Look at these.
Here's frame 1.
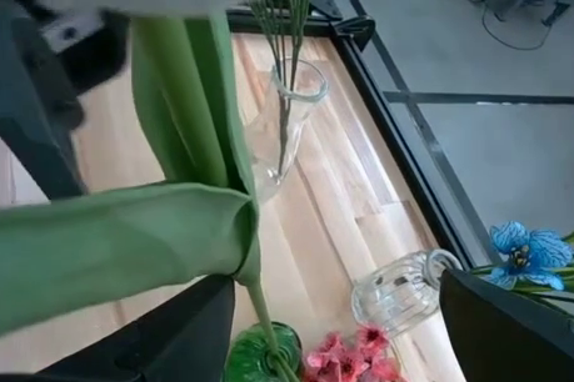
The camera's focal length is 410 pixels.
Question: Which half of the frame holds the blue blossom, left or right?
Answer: right

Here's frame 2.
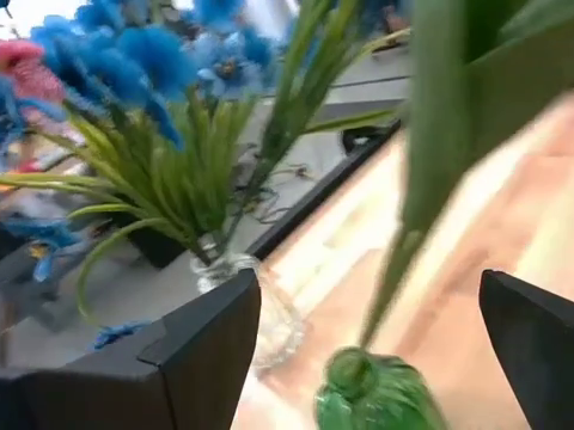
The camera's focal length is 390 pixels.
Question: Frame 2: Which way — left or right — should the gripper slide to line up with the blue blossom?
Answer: left

